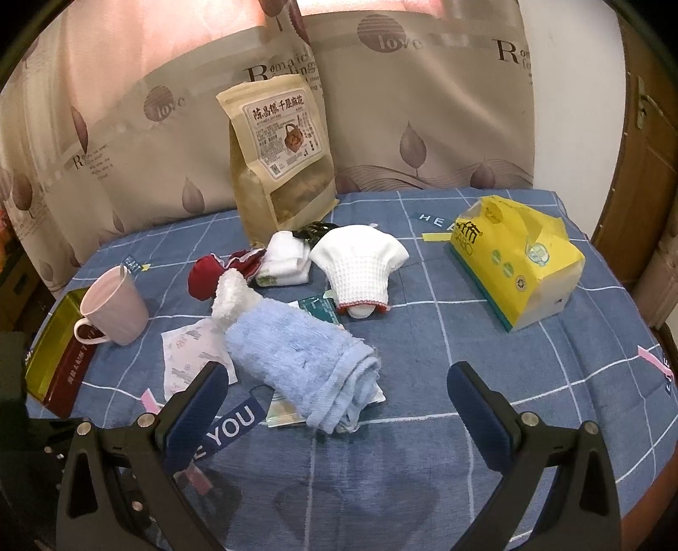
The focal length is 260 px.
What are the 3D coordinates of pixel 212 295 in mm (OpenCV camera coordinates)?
(-147, 9, 281)

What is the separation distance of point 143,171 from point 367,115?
18.63 inches

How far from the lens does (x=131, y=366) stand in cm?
24.3

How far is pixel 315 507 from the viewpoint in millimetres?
138

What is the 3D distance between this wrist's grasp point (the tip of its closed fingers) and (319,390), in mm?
40

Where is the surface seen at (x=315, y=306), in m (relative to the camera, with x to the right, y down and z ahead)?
(-0.021, 0.018, 0.253)

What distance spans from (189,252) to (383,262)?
350 mm

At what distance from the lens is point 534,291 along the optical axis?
0.615 ft

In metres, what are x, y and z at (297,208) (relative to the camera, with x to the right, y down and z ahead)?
(-0.058, -0.113, 0.360)

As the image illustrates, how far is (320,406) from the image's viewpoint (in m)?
0.150

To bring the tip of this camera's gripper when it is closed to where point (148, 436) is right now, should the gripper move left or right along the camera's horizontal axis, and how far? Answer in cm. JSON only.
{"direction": "left", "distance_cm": 5.9}

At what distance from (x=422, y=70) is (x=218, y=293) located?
45.4cm

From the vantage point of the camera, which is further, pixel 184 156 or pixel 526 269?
pixel 184 156

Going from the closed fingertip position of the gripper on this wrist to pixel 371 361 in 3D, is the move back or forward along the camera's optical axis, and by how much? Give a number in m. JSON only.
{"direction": "forward", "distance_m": 0.032}

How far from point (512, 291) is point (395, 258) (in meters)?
0.125

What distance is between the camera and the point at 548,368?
0.188 m

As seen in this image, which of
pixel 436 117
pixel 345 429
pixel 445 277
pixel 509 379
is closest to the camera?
pixel 345 429

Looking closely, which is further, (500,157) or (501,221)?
(500,157)

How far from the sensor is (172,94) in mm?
311

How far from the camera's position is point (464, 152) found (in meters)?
0.406

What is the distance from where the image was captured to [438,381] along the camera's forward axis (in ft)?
0.674

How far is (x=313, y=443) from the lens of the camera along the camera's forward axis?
0.589ft

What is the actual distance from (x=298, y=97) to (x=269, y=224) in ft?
0.654

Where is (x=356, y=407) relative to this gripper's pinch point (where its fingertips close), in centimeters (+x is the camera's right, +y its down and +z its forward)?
(1.1, 4.3, 3.0)

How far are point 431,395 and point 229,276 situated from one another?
210 millimetres

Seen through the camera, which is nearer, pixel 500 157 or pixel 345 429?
pixel 345 429

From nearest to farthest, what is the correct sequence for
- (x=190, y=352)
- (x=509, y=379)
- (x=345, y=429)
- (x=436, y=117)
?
(x=345, y=429)
(x=509, y=379)
(x=190, y=352)
(x=436, y=117)
